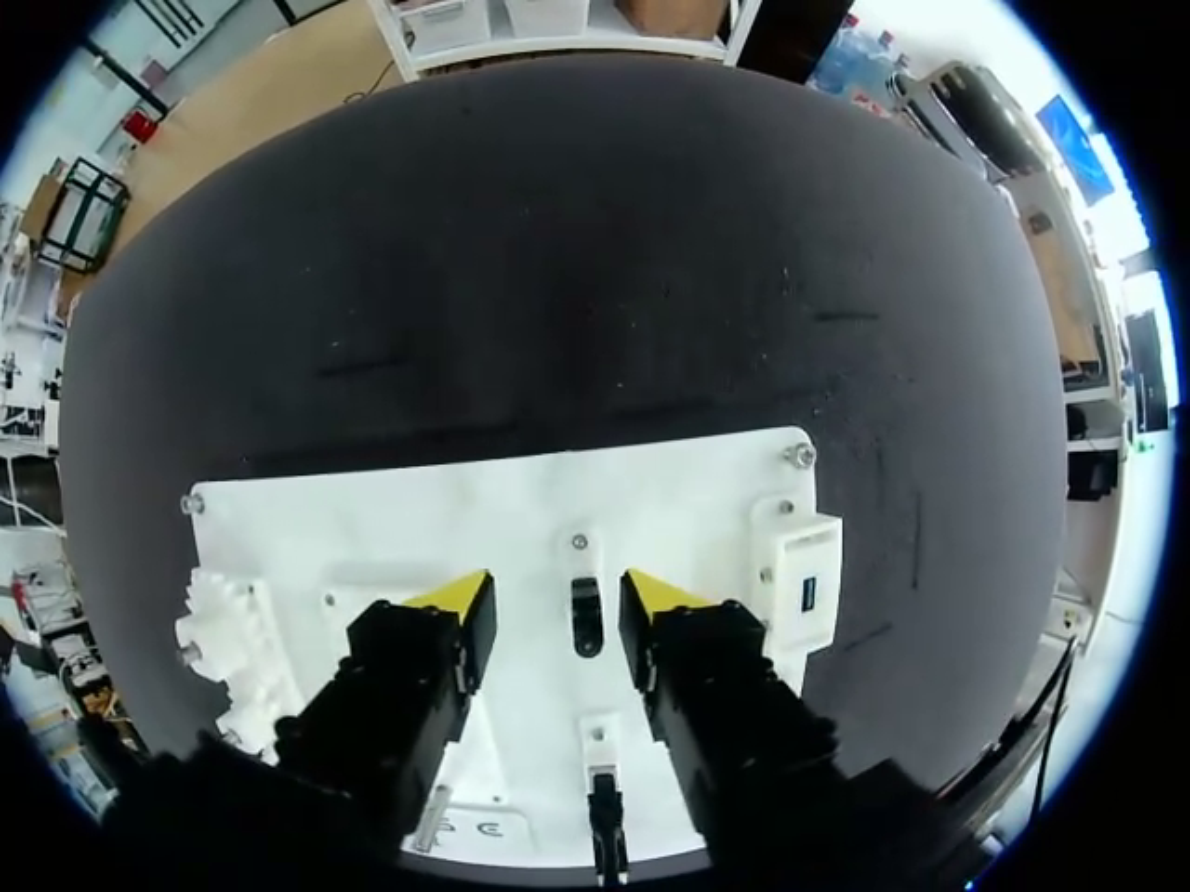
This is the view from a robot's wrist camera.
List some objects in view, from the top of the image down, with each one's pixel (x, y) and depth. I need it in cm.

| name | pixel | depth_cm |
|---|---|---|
| metal screw | [802, 456] | 12.9 |
| white plastic board | [287, 565] | 13.0 |

